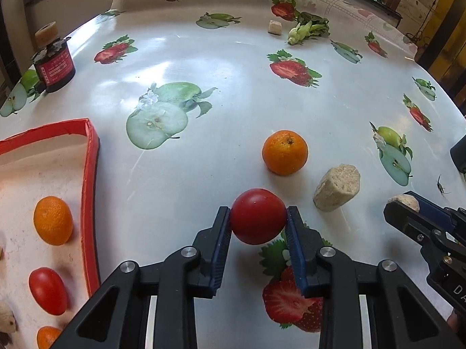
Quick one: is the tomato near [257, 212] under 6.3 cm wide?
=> yes
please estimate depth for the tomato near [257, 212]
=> about 10.8 cm
